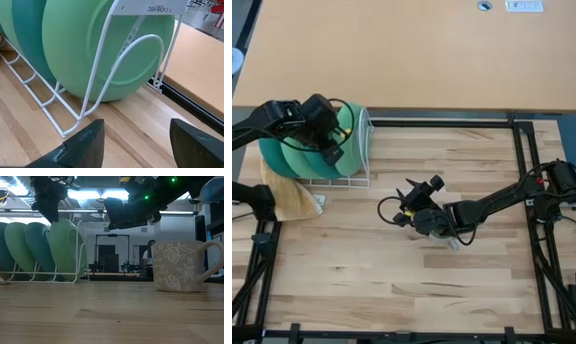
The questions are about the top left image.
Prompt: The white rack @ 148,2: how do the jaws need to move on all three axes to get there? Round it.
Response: Right: 0.02 m, up: 0.08 m, forward: 0.17 m.

